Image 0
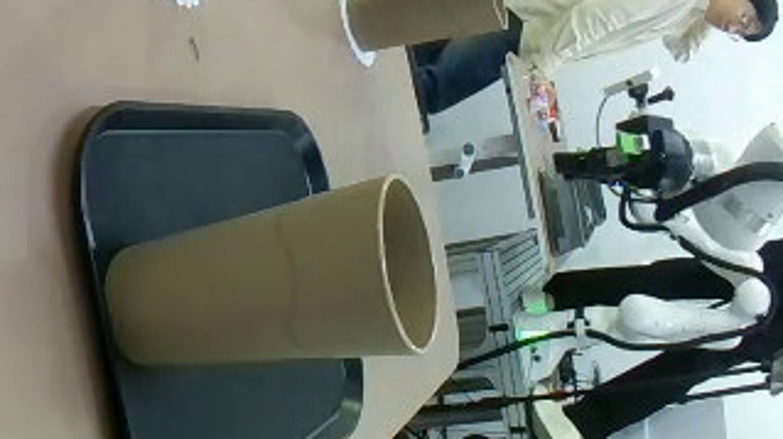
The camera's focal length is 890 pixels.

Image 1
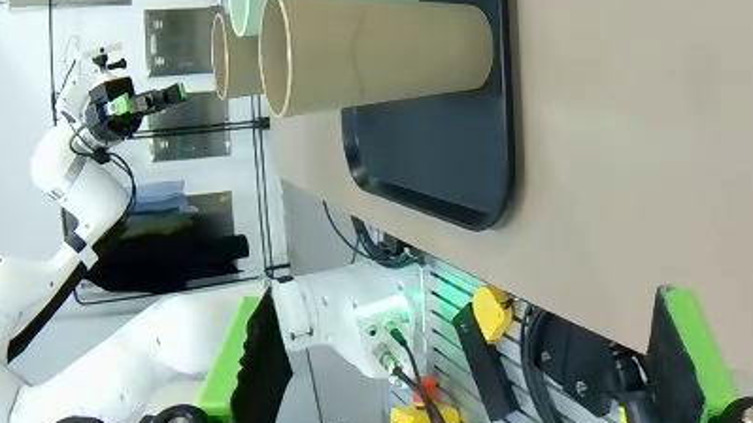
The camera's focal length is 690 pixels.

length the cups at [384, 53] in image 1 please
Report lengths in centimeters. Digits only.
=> 17.3
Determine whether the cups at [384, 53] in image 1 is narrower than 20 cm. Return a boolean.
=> true
